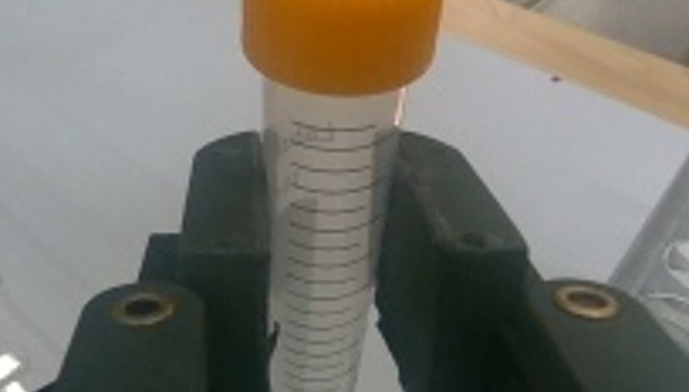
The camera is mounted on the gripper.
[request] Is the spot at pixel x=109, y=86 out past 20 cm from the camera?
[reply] yes
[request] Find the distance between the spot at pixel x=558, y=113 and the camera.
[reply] about 37.2 cm
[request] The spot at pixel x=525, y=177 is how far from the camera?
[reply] about 33.2 cm
